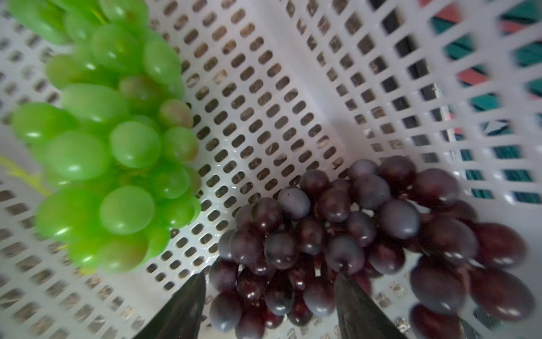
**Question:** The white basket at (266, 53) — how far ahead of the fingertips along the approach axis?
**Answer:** 0.09m

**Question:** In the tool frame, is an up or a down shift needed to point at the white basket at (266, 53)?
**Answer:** up

